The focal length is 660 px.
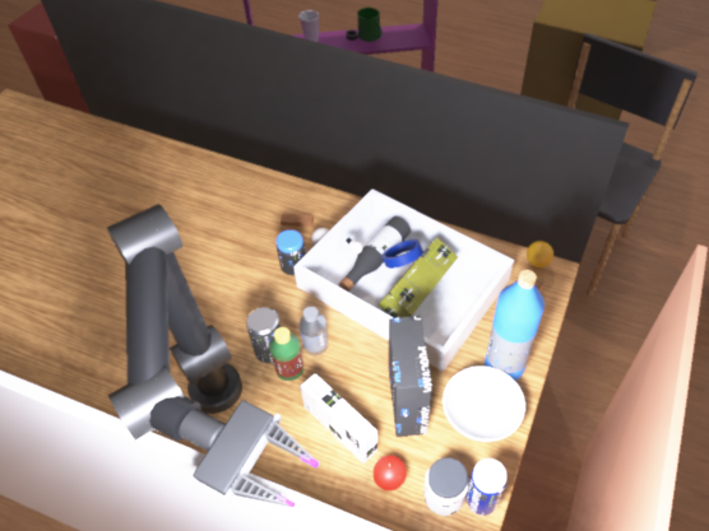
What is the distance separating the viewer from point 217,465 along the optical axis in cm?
95.0

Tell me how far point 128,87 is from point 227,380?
127.4cm

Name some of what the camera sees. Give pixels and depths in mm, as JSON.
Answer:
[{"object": "box", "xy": [339, 418], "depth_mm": 1255}, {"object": "can", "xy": [262, 331], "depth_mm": 1346}, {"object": "bottle", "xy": [375, 251], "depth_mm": 1543}]

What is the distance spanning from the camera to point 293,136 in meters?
2.056

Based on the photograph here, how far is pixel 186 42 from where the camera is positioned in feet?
6.419

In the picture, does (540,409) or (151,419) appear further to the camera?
(540,409)

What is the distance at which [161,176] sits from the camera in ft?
5.959

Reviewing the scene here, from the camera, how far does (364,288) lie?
1550 millimetres

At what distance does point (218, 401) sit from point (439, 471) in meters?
0.465

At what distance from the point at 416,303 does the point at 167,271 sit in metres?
0.543

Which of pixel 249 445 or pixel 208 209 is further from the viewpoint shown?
pixel 208 209

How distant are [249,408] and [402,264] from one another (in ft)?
1.944

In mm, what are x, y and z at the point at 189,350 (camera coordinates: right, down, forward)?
(-296, 155, 1237)

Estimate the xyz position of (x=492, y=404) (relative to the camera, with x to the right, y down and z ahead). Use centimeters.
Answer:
(28.6, 28.8, 134.6)

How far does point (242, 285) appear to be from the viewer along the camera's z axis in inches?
61.99

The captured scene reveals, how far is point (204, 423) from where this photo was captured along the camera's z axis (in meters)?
0.978

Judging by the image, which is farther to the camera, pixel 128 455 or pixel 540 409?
pixel 540 409

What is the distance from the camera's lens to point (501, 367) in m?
1.340
